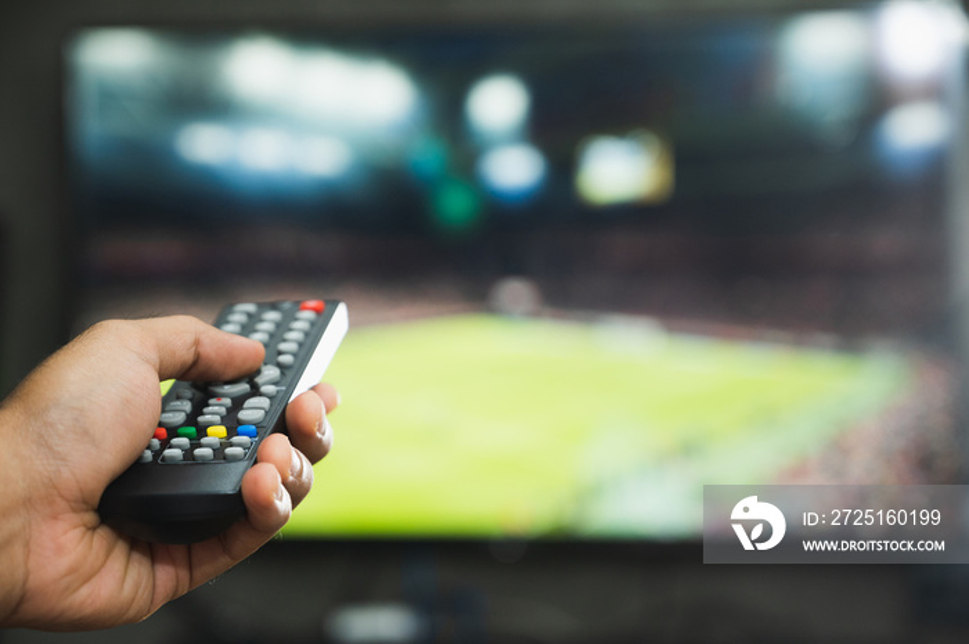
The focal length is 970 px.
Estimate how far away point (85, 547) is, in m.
0.44
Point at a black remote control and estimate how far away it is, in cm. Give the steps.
Pixel: (223, 427)
Edge pixels: (134, 535), (323, 302)
Apparent size = sqrt((323 - 134)^2 + (535 - 302)^2) = 300 px
Physical size: about 14.0 cm
Distance = focal length * physical size / apparent size = 970 * 14.0 / 300 = 45.3 cm
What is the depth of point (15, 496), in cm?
42.9
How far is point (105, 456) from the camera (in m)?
0.44
